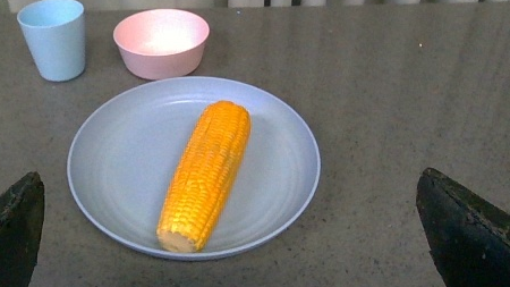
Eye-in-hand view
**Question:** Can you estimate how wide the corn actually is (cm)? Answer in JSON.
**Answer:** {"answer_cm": 4.6}

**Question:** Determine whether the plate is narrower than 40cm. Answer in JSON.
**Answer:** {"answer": true}

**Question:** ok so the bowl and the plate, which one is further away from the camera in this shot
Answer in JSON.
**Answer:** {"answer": "bowl"}

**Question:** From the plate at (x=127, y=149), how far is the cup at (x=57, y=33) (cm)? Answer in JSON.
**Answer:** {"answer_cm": 16.2}

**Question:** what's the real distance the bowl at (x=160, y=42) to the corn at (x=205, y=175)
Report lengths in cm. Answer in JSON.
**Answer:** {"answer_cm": 28.1}

